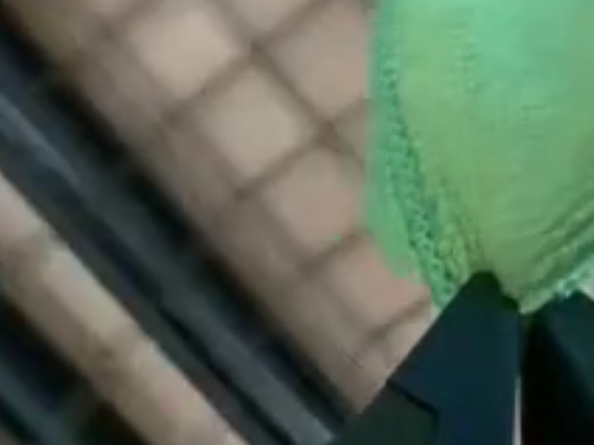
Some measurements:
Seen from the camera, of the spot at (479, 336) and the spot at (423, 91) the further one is the spot at (423, 91).
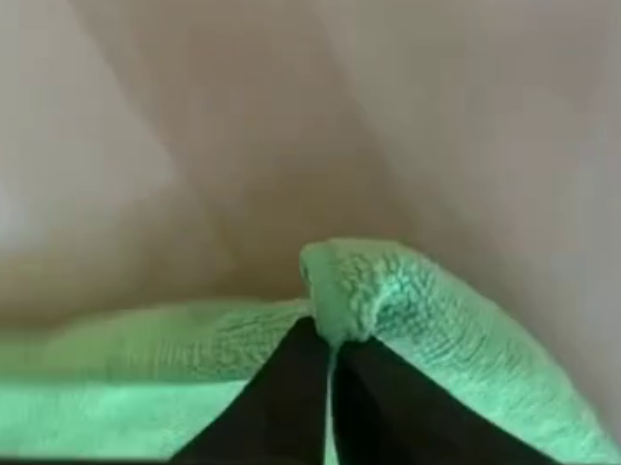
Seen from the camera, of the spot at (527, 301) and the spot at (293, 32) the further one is the spot at (527, 301).
